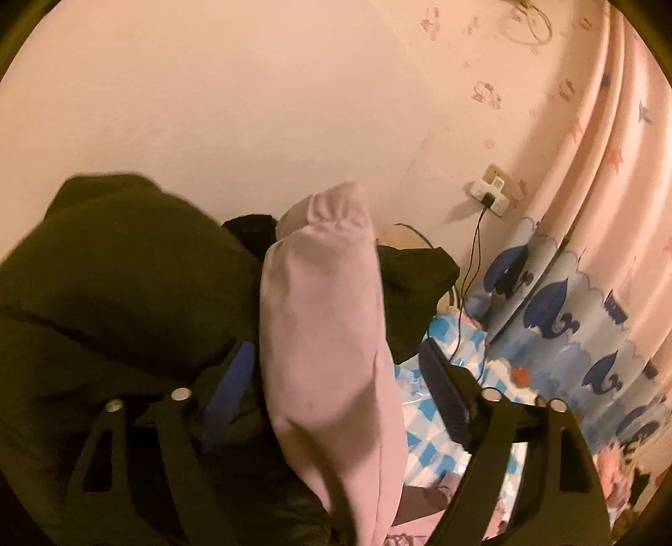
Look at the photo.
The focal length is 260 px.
The surface at (x=410, y=118) to the surface at (x=426, y=431), how far?
A: 43.9 centimetres
B: 141.2 centimetres
C: 24.5 centimetres
D: 78.7 centimetres
D
The surface at (x=532, y=123) to the surface at (x=488, y=173), how far?
A: 78.3 centimetres
B: 16.5 centimetres
C: 46.6 centimetres
D: 27.7 centimetres
D
The surface at (x=276, y=113) to the surface at (x=181, y=88), how far?
A: 29.0 centimetres
B: 16.6 centimetres
B
